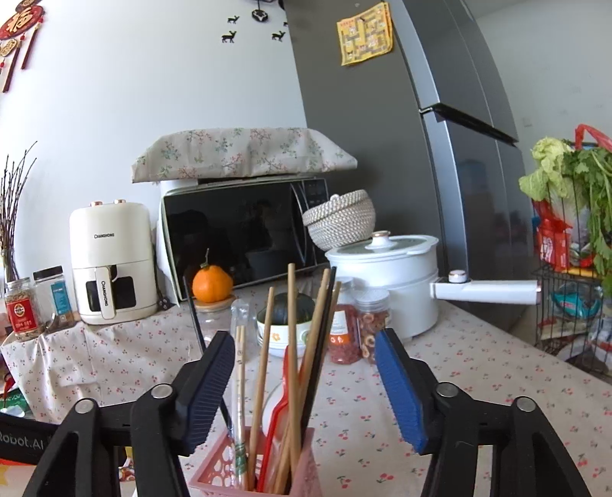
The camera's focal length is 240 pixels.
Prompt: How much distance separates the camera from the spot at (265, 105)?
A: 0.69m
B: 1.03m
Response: B: 1.03m

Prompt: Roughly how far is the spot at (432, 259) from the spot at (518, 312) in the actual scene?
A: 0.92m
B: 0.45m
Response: A: 0.92m

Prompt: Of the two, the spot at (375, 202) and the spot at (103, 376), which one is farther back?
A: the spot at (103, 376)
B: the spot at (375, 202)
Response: B: the spot at (375, 202)

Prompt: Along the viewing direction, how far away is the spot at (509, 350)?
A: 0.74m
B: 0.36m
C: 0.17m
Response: B: 0.36m

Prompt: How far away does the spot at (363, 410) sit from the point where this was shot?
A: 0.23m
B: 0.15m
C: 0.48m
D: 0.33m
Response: D: 0.33m

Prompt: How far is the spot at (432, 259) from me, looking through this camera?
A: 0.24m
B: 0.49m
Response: B: 0.49m

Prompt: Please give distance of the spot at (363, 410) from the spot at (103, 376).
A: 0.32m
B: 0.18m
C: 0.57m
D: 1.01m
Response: C: 0.57m

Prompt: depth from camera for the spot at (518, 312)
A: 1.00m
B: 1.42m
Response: A: 1.00m

